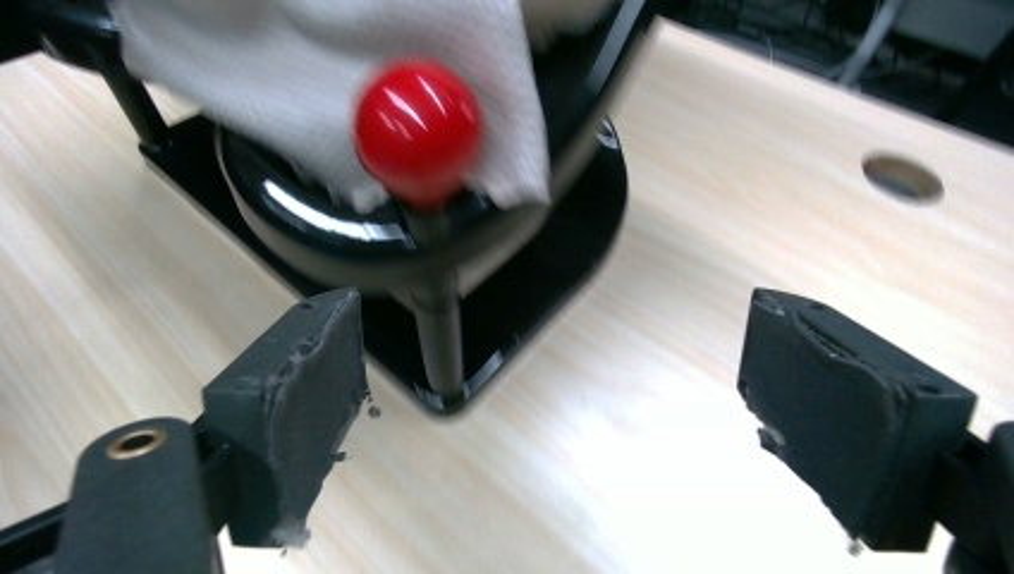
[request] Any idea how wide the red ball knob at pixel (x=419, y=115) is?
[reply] 2.8cm
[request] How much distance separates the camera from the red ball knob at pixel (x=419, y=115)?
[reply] 11.0cm
